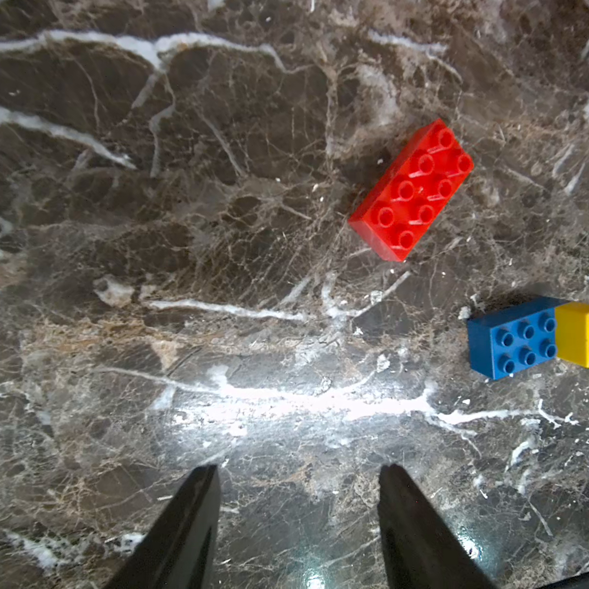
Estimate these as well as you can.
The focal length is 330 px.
> I want to add a text label beside the red studded plastic brick at (411, 195) on its side away from the gripper. Should it go to the right or left of the red studded plastic brick at (411, 195)?
Right
> After a 180-degree roll of the camera about its lens axis, is the red studded plastic brick at (411, 195) pictured to the left or right of the blue brick at (512, 336)?
Right
